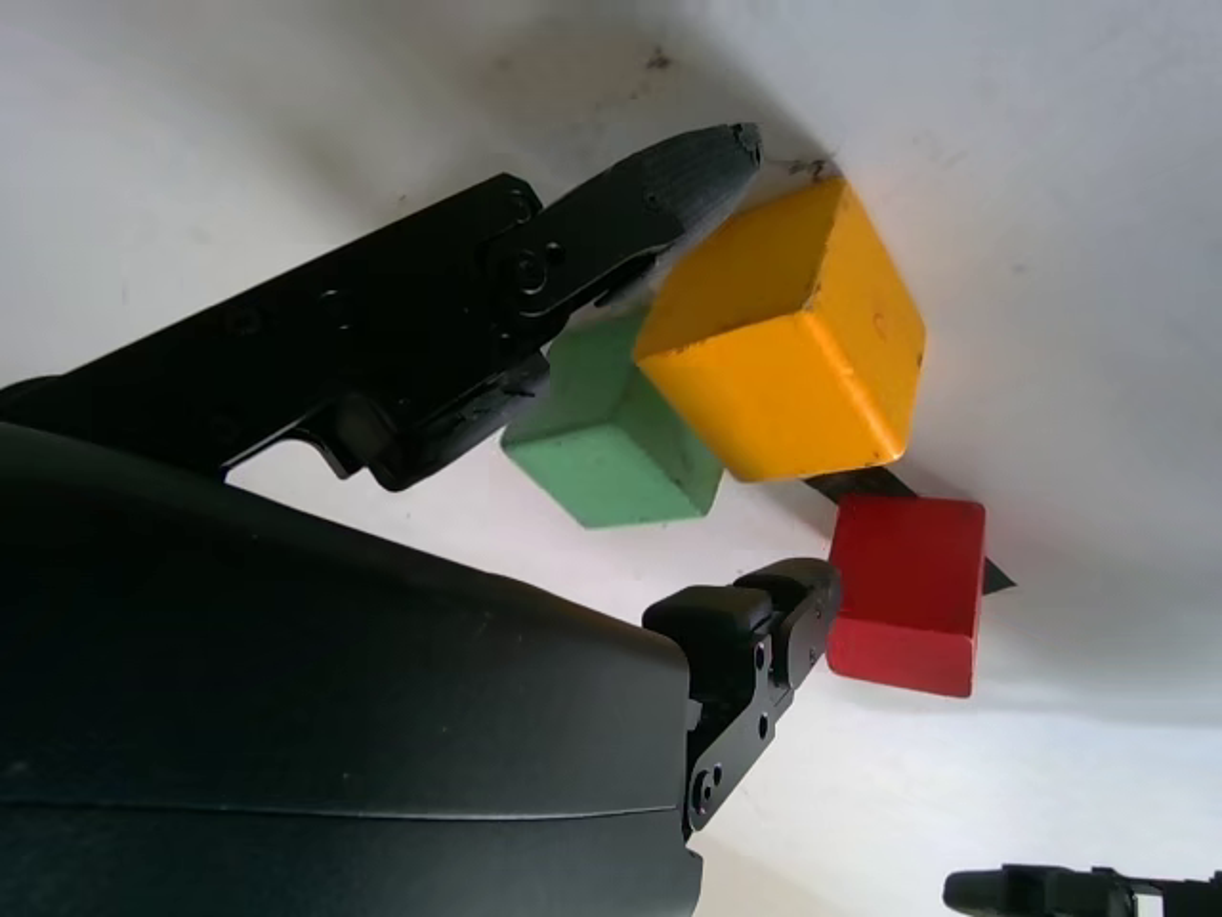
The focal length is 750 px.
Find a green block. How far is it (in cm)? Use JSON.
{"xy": [600, 444], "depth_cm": 20.9}
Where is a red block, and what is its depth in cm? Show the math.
Pixel: (905, 553)
Opposite edges: (897, 684), (912, 499)
Span in pixels = √((912 - 897)² + (684 - 499)²) = 186 px
Real span ≈ 6.1 cm
Depth = focal length · real span / span in pixels = 750 · 6.1 / 186 = 24.6 cm
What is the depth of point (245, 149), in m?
0.233
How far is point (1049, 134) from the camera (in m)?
0.151
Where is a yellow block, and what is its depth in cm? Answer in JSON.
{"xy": [783, 335], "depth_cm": 15.3}
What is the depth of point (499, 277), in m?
0.092
